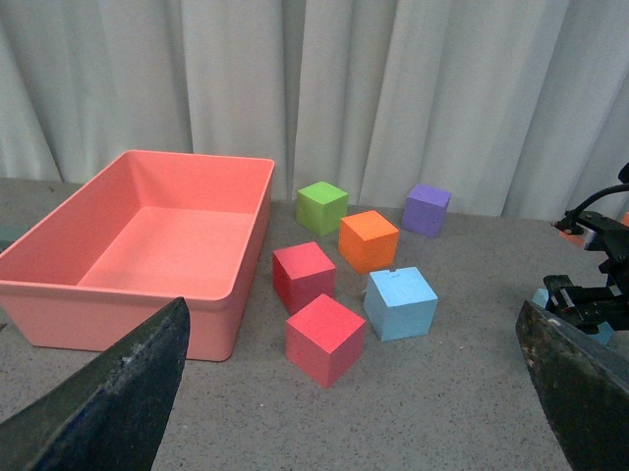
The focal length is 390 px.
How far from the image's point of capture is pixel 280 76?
63.4 cm

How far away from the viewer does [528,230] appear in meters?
0.69

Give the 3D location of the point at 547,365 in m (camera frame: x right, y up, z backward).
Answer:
(0.053, -0.028, -0.088)

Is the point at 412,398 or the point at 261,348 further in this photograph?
the point at 261,348

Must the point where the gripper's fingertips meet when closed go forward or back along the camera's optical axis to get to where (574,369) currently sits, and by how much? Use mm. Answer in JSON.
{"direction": "back", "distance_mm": 22}

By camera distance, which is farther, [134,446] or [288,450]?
[288,450]

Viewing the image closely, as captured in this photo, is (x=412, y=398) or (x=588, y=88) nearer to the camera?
(x=412, y=398)

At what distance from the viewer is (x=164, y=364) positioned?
85mm

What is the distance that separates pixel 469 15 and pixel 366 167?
27.2cm

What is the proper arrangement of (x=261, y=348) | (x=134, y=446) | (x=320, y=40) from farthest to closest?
(x=320, y=40), (x=261, y=348), (x=134, y=446)

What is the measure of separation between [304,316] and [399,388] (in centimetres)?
12.5

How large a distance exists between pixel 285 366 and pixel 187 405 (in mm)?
106

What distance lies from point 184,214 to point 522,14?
59.8cm

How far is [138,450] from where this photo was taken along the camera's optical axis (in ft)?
0.25

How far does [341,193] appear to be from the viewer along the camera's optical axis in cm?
63.9

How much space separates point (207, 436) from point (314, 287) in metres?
0.20

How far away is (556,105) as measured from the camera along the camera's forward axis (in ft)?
2.05

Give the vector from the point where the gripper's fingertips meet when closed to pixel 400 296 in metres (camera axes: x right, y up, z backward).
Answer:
(0.087, -0.044, -0.338)

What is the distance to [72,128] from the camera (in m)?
0.72

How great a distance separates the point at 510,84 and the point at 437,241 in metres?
0.26

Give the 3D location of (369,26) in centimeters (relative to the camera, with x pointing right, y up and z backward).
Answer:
(8.5, 32.9, -59.5)

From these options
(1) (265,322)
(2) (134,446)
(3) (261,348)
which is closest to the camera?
(2) (134,446)

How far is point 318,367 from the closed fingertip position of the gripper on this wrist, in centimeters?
31.0

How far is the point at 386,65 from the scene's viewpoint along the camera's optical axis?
0.60 metres

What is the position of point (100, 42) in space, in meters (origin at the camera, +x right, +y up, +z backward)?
(-0.349, 0.326, -0.637)

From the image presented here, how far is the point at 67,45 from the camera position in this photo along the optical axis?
0.64 m

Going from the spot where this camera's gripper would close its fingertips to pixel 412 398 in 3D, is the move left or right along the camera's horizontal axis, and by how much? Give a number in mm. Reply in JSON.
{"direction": "right", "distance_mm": 91}
